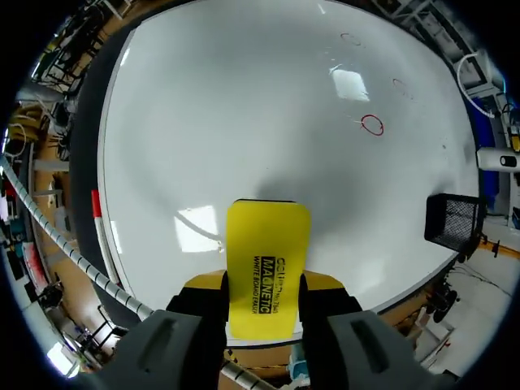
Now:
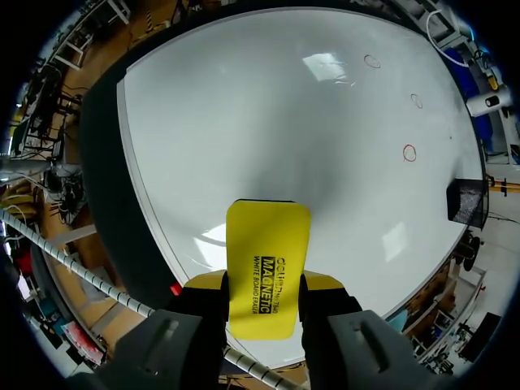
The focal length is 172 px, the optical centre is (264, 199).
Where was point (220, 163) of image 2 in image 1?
[159, 88]
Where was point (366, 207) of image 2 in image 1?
[285, 156]
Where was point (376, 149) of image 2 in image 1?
[318, 101]
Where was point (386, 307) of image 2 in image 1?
hidden
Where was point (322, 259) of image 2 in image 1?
[213, 200]
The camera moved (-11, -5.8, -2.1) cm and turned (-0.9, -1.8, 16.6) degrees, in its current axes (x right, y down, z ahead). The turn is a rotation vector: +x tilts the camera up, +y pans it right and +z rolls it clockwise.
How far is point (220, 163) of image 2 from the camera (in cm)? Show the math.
Same point in image 1: (159, 88)
Lens distortion: too large to triangulate
Estimated depth ≈ 17.0 cm
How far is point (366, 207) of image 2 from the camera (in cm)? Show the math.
Same point in image 1: (285, 156)
Lens distortion: too large to triangulate
Estimated depth ≈ 17.9 cm
